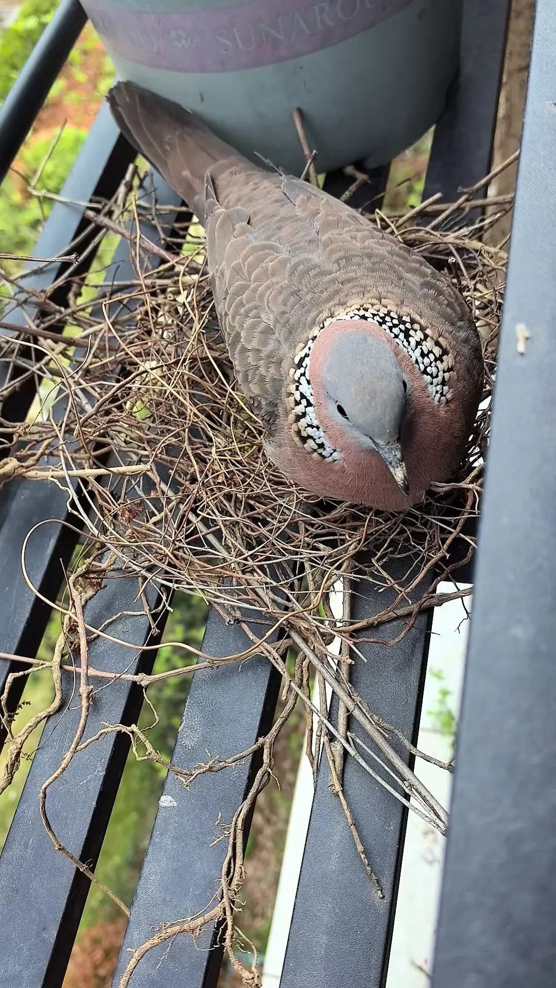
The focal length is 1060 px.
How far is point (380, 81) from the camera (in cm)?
58.5
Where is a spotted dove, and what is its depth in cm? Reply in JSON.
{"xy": [323, 319], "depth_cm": 51.5}
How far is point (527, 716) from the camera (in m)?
0.28
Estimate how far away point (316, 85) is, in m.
0.57
